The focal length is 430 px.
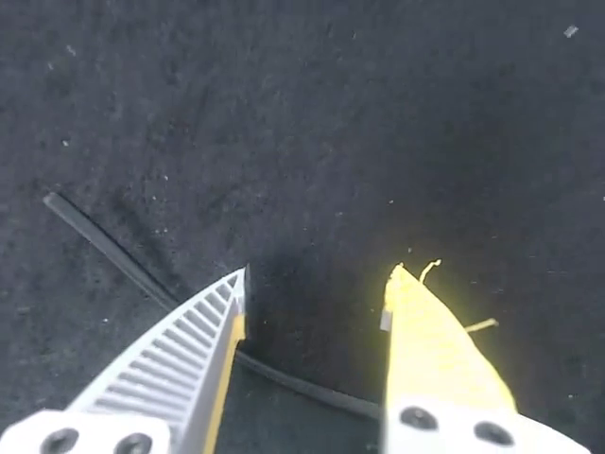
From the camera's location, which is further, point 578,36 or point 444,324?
point 578,36

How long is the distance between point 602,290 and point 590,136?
6.0 centimetres

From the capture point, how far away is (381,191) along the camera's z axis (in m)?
0.153

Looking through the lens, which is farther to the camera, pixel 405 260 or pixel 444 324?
pixel 405 260

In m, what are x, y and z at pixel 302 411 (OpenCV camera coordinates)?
(0.003, 0.062, 0.141)

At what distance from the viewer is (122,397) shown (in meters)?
0.081

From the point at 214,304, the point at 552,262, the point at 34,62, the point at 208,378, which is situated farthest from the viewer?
the point at 552,262

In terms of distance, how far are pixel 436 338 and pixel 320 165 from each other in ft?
0.243

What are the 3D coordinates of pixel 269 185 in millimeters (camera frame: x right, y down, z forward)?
(-7, -12, 145)

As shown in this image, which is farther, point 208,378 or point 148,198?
point 148,198

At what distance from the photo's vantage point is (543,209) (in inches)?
6.39

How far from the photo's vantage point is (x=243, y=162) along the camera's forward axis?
0.144 meters

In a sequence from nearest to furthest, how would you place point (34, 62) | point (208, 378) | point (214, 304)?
point (208, 378) < point (214, 304) < point (34, 62)

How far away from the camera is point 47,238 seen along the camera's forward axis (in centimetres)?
13.2

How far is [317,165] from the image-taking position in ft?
0.490

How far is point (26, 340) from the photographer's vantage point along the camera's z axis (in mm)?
128

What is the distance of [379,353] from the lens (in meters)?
0.147

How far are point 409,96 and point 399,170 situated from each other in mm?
28

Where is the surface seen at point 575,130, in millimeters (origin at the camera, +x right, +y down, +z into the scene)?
(110, -36, 168)

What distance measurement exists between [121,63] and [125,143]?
0.027 meters

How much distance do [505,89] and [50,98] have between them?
0.527ft

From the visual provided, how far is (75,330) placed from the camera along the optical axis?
5.15 inches
